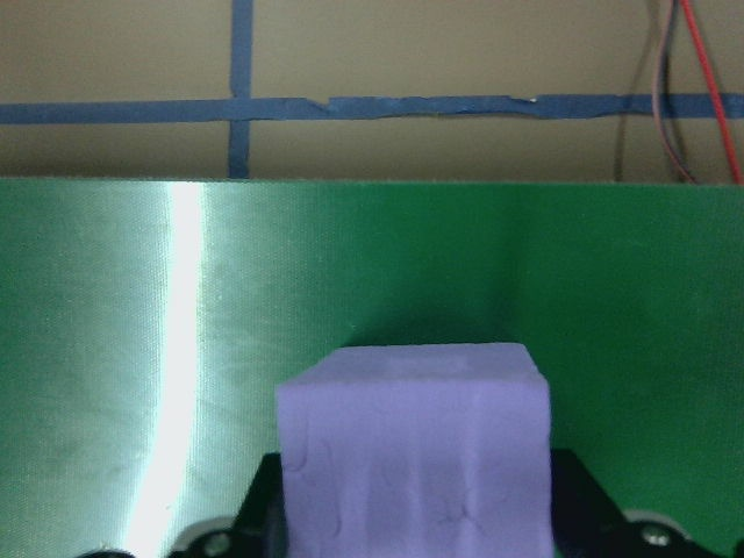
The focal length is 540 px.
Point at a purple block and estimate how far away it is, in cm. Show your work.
Location: (416, 446)
Endpoints: (281, 456), (548, 449)
Apparent size = sqrt((548 - 281)**2 + (456 - 449)**2) = 267 px
Physical size ~ 6.5 cm
Depth = focal length * physical size / apparent size = 540 * 6.5 / 267 = 13.1 cm
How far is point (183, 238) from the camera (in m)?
0.182
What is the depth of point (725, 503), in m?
0.168
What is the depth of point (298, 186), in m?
0.176
